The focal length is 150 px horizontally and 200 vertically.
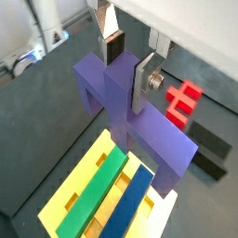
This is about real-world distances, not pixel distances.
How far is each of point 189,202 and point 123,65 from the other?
1.203 ft

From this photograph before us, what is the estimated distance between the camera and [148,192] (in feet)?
1.135

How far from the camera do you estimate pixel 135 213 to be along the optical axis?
0.995 ft

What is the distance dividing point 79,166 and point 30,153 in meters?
0.140

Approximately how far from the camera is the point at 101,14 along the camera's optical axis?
4.95 inches

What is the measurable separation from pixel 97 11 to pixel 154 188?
175 mm

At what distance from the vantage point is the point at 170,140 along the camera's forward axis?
150 millimetres

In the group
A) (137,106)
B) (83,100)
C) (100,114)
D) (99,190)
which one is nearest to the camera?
(137,106)

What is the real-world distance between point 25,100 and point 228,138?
2.042ft

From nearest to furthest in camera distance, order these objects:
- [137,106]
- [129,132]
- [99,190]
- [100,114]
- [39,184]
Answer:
[137,106]
[129,132]
[99,190]
[39,184]
[100,114]

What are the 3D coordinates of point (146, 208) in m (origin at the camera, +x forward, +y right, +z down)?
(0.350, 0.073, 0.161)

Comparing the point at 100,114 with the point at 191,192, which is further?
the point at 100,114

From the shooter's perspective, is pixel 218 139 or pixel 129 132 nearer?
pixel 129 132

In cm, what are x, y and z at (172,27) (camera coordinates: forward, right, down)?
(6.7, 2.6, -3.2)

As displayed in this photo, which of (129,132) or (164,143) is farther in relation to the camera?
(129,132)

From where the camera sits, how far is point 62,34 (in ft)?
1.855

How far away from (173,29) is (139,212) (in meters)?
0.321

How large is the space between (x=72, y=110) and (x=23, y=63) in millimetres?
304

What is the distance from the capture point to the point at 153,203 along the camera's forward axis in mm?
338

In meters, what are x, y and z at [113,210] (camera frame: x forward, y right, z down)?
(0.304, -0.005, 0.143)

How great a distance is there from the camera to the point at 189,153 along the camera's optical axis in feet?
0.470

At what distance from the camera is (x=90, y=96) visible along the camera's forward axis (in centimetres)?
22.8

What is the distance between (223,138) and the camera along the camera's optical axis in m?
0.475
